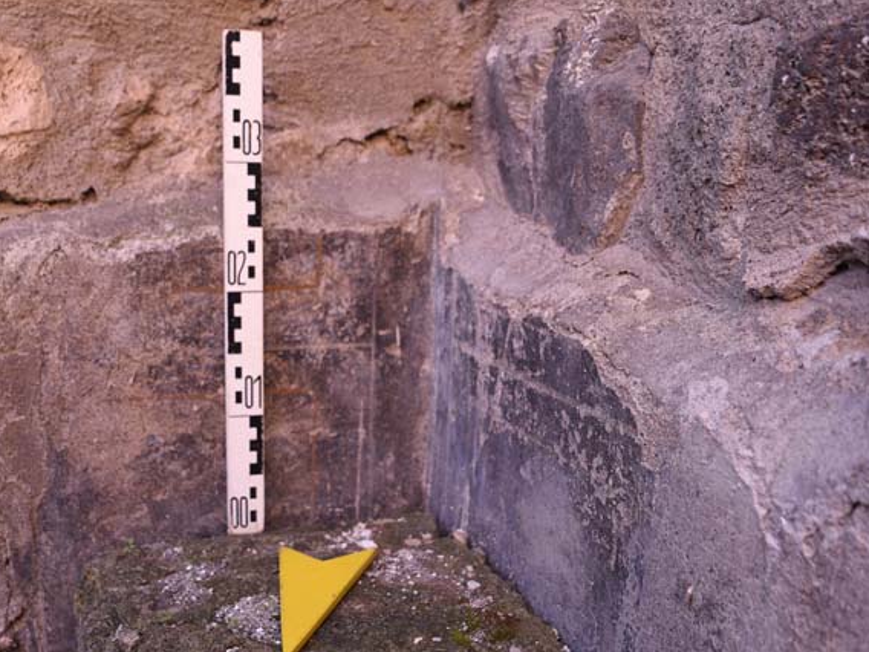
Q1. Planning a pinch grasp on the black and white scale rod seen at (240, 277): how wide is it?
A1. Around 2.7 cm

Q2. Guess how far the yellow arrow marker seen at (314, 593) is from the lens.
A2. Around 98.5 cm

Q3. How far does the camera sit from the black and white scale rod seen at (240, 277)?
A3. Around 107.0 cm

